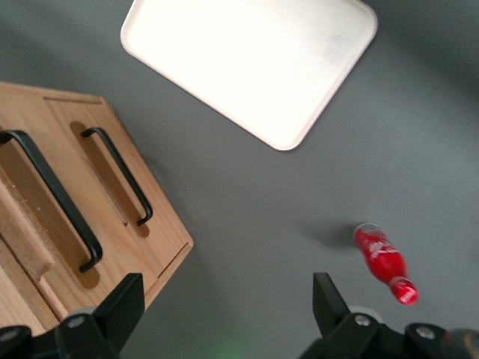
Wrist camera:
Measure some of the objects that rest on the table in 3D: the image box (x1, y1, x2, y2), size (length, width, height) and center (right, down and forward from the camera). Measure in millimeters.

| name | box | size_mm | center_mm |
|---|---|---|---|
| red coca-cola bottle | [353, 223, 419, 305] | [44, 41, 187] | [220, 117, 449] |

